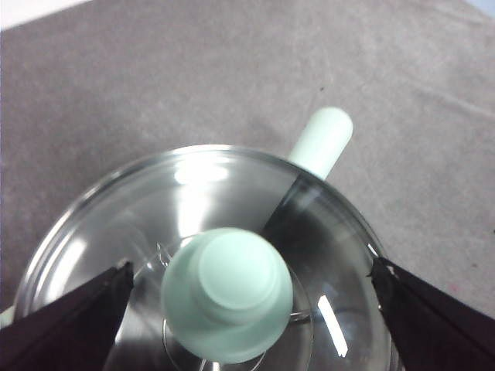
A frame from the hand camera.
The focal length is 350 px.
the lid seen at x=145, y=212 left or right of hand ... Left
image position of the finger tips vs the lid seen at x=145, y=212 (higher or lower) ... Lower
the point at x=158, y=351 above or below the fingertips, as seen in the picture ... Below
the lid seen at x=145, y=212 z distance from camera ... 0.176 m
